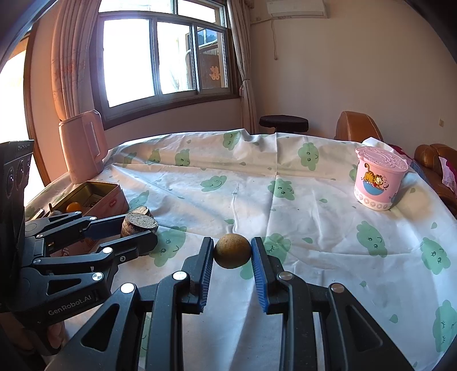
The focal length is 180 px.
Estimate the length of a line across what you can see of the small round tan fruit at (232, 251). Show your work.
Real size ≈ 2.4 cm
Opposite edges: (228, 233), (236, 268)
Apparent size = √((236 - 228)² + (268 - 233)²) = 36 px
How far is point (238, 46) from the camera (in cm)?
159.5
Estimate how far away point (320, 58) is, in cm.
147.0
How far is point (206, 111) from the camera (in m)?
1.731
